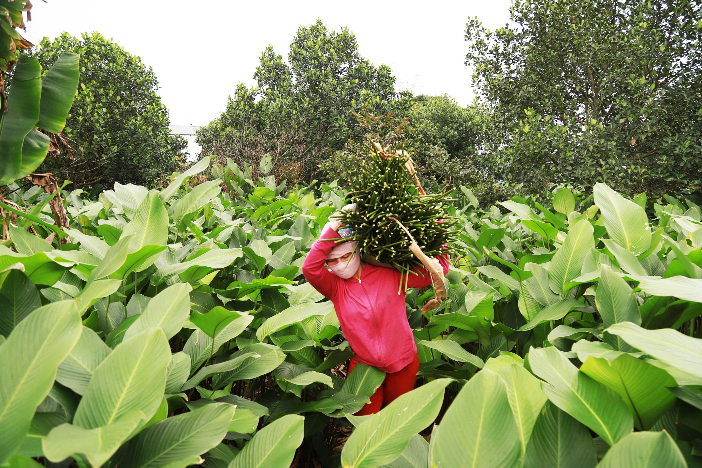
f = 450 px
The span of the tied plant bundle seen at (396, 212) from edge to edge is 0.50 m.
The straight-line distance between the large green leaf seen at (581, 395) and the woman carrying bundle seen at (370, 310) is 1.03 m.
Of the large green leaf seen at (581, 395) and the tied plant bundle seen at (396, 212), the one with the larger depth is the tied plant bundle.
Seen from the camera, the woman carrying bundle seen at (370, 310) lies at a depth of 2.12 m.
